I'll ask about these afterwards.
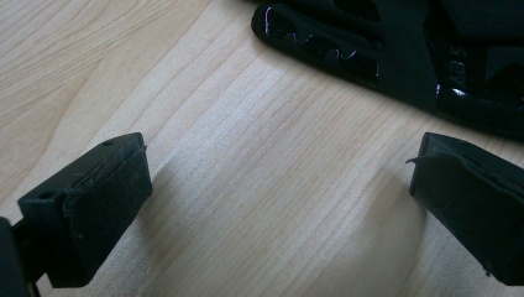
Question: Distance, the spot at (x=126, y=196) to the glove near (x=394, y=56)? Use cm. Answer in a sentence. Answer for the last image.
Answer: A string stretched from the spot at (x=126, y=196) to the glove near (x=394, y=56) would measure 10.8 centimeters.

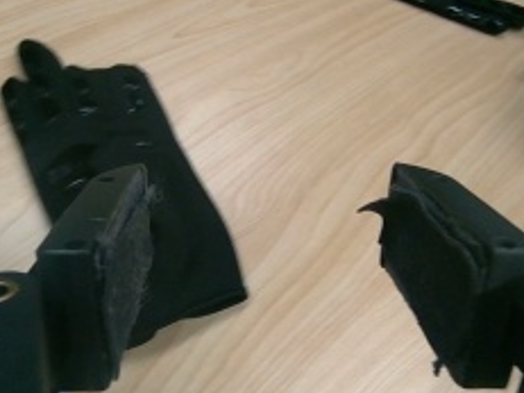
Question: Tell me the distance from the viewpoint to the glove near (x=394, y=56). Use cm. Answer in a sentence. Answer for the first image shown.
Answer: The distance from the camera to the glove near (x=394, y=56) is 10.6 centimeters.

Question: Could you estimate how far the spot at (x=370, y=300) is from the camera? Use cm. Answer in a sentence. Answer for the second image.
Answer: The distance between the lens and the spot at (x=370, y=300) is 31.6 centimeters.

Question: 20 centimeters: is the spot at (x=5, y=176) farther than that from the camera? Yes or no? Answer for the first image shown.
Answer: No

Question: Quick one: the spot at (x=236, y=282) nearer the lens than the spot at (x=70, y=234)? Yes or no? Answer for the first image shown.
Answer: No

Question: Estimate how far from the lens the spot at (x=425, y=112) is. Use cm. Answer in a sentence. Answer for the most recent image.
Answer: Relative to the camera, the spot at (x=425, y=112) sits at a depth of 41.0 centimeters.

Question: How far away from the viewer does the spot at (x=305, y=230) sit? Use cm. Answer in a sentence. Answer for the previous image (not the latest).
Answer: The distance between the lens and the spot at (x=305, y=230) is 9.2 centimeters.

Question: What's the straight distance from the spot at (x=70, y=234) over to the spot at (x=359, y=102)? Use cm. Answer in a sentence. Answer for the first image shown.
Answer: The straight-line distance between the spot at (x=70, y=234) and the spot at (x=359, y=102) is 10.3 centimeters.

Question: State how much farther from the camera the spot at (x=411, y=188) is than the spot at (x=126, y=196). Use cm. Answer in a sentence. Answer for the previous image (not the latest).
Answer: Depth-wise, the spot at (x=411, y=188) exceeds the spot at (x=126, y=196) by 2.3 centimeters.

